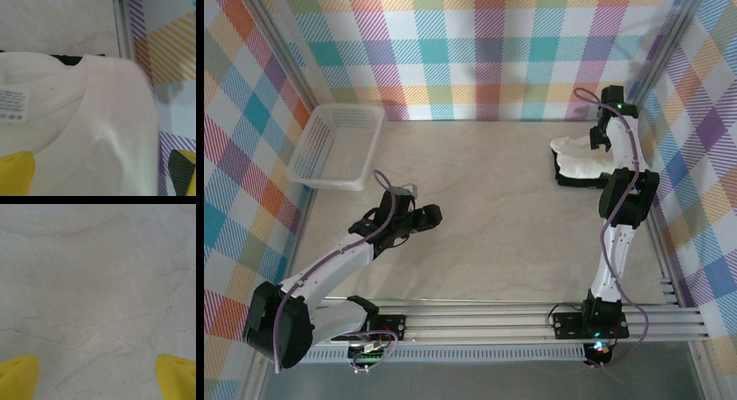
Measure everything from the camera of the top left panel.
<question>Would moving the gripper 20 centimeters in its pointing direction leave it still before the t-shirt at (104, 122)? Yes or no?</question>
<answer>no</answer>
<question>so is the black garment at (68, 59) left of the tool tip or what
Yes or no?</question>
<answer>yes</answer>
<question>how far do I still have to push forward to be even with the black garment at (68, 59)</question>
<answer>Still 13 centimeters.</answer>
